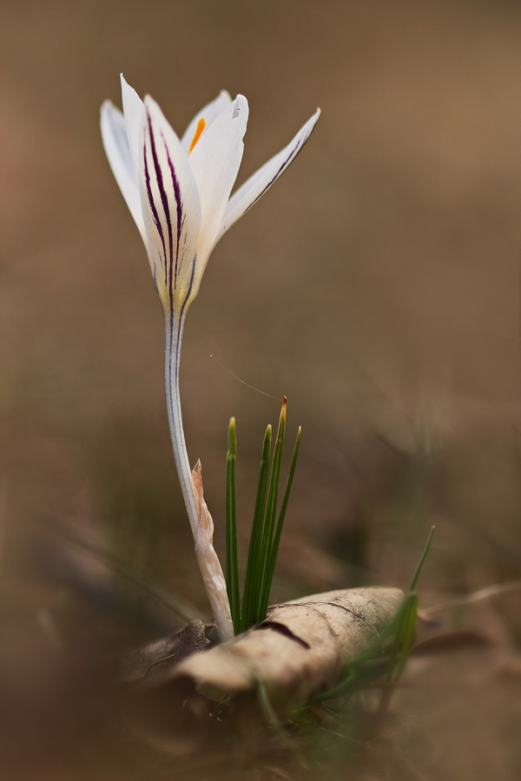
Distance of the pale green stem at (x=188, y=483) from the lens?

174 mm.

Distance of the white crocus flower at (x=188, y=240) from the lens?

174 mm.

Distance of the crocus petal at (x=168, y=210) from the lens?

170 mm.

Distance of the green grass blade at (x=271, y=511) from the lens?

174 mm.

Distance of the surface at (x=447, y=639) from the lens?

187 mm.

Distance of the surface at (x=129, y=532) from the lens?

210 mm.

